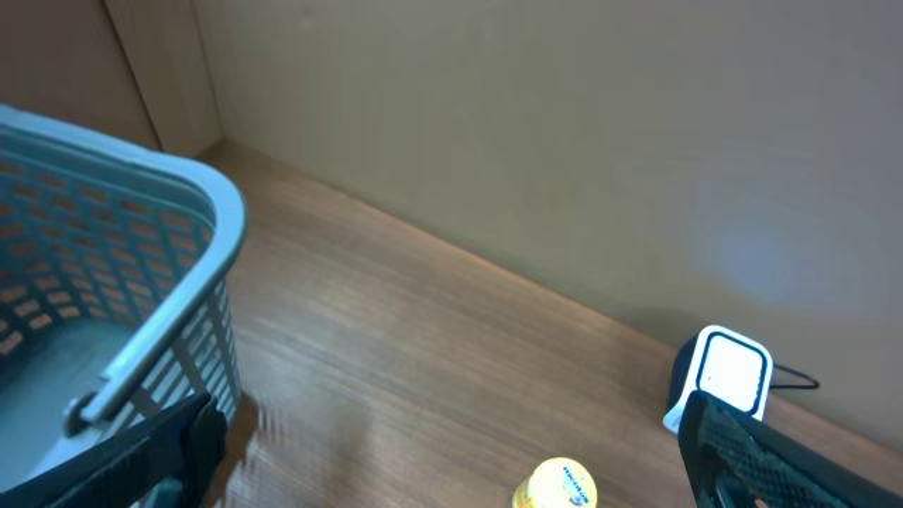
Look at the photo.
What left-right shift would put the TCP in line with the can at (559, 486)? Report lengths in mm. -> 93 right
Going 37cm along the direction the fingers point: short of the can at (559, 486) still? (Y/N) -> N
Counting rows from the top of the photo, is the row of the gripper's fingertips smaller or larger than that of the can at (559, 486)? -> smaller
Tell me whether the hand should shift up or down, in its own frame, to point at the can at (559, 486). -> down
